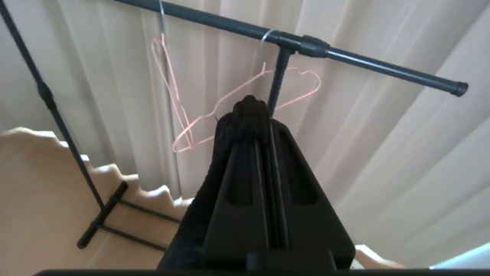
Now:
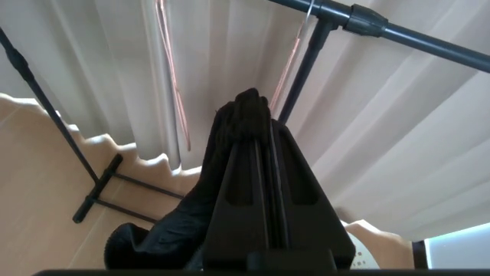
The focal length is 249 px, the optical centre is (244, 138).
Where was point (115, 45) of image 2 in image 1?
[126, 80]
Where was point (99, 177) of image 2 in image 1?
[104, 203]
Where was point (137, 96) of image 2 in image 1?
[143, 125]
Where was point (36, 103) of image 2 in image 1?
[53, 135]
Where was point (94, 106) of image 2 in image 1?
[104, 136]
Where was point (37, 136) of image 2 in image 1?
[49, 167]
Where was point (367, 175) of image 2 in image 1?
[357, 193]
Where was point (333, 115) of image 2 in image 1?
[317, 135]
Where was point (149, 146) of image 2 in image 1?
[151, 175]
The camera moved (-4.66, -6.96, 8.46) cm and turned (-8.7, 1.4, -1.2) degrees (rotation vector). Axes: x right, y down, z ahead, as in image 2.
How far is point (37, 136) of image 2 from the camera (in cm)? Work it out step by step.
Match in image 1: (49, 167)
Lens distortion: small
Corrected for the turn = (49, 167) rotated by (8.7, -1.4, 1.2) degrees = (40, 125)
Shift in y = 125 - 136 = -11 px
Pixels from centre = 125 - 138 = -13 px
Depth = (focal length * move down - pixels from centre * move ahead) / shift = (249 * (-6.96) - (-13) * 8.46) / (-11) = (-1733.04 - (-109.98)) / (-11) = -1623.06 / (-11) = 147.6 cm
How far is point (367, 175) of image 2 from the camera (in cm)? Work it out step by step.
Match in image 1: (357, 193)
Lens distortion: small
Corrected for the turn = (357, 193) rotated by (8.7, -1.4, 1.2) degrees = (347, 156)
Shift in x = 347 - 367 = -20 px
Pixels from centre = 347 - 244 = 103 px
Depth = (focal length * move right - pixels from centre * move ahead) / shift = (249 * (-4.66) - 103 * 8.46) / (-20) = (-1160.34 - 871.38) / (-20) = -2031.72 / (-20) = 101.6 cm
